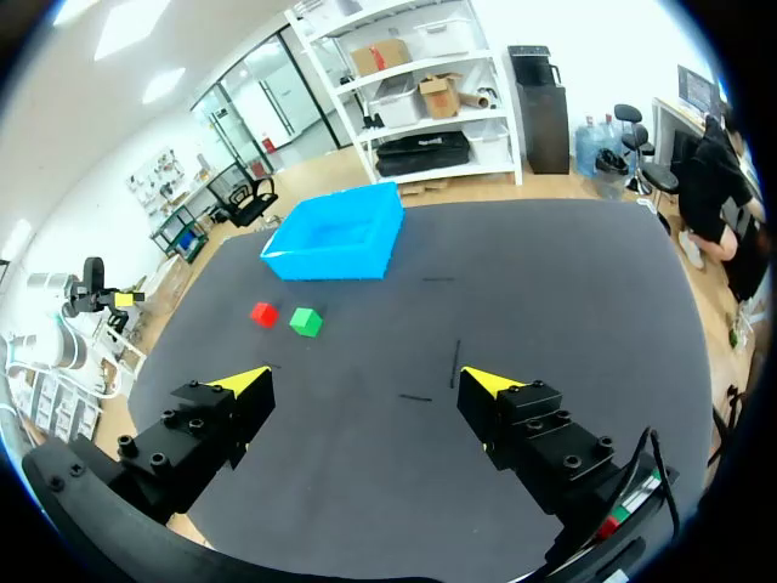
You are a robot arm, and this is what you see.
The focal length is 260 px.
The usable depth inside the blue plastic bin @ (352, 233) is 7.0 cm.
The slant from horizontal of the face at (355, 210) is 85°.
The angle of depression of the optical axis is 47°.
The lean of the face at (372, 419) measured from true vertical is 90°.
